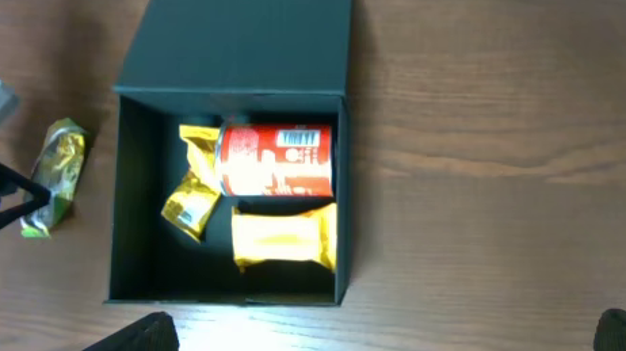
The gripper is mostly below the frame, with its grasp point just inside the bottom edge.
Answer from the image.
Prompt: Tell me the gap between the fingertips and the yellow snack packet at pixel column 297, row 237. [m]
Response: 0.325

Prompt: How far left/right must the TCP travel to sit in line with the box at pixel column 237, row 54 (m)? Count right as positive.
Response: -0.130

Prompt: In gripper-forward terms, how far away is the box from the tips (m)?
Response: 0.335

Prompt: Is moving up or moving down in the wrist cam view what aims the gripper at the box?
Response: up

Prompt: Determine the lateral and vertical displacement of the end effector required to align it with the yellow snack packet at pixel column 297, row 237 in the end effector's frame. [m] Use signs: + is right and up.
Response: -0.078, -0.145

